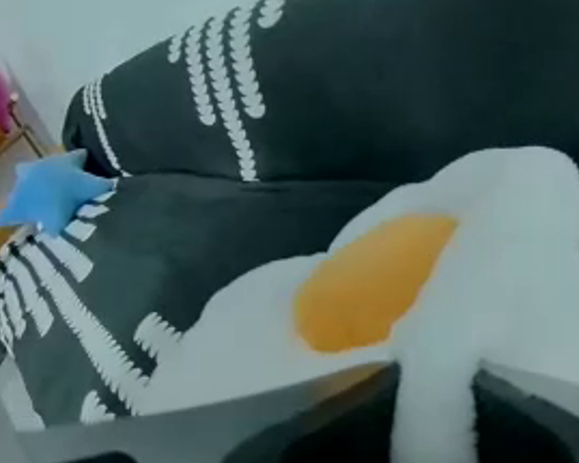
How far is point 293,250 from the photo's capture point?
42.0 centimetres

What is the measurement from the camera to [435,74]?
0.305m

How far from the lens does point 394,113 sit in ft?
1.188

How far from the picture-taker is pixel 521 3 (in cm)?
21.0

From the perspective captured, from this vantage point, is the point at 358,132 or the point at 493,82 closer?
the point at 493,82

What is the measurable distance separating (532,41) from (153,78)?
2.286 feet

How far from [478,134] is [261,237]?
314 millimetres

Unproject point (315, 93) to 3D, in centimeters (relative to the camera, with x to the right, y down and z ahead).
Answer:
(2.6, -18.3, 42.6)

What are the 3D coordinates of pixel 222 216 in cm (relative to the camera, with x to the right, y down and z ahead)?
(-10.9, -2.4, 56.7)

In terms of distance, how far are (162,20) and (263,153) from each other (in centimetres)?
39.0

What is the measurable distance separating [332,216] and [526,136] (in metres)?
0.262

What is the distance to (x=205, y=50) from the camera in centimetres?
53.0

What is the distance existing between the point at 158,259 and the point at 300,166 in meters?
0.267

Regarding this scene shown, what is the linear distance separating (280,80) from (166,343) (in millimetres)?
367

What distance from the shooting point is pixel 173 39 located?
0.606 metres

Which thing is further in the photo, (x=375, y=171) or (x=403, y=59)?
(x=375, y=171)

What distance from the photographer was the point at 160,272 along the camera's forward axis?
52.1 cm

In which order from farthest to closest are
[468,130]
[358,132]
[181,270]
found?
[181,270]
[358,132]
[468,130]

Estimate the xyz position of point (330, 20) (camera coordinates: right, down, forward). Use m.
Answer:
(0.032, -0.256, 0.361)

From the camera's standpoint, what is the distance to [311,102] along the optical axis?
43.8 cm

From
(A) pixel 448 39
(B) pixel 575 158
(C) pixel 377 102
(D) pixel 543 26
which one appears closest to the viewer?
(D) pixel 543 26

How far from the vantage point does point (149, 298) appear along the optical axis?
486 mm
